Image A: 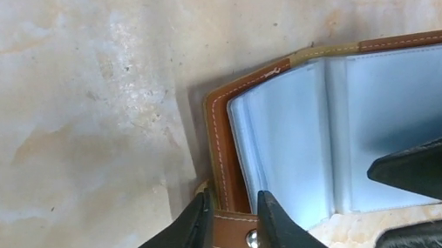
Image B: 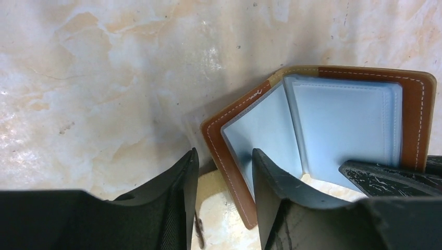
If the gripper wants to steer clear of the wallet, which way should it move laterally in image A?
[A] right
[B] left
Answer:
B
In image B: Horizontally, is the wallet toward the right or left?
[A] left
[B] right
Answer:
B
